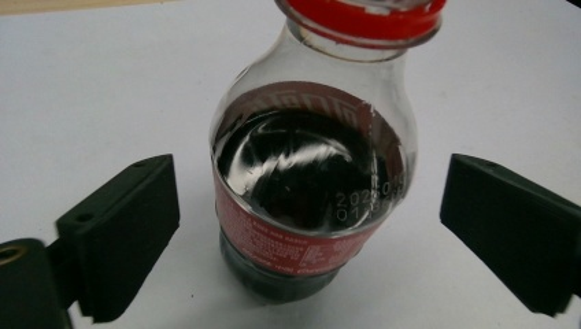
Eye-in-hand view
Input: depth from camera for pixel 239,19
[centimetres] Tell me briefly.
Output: It's about 31.4 cm away.
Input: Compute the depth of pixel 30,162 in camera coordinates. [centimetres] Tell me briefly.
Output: That's 18.6 cm.
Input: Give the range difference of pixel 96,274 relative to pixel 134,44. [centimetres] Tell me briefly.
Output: Depth difference is -20.7 cm.
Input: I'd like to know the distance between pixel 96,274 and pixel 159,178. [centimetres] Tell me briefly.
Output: They're about 2.9 cm apart.
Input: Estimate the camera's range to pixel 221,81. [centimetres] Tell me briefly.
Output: 25.4 cm.
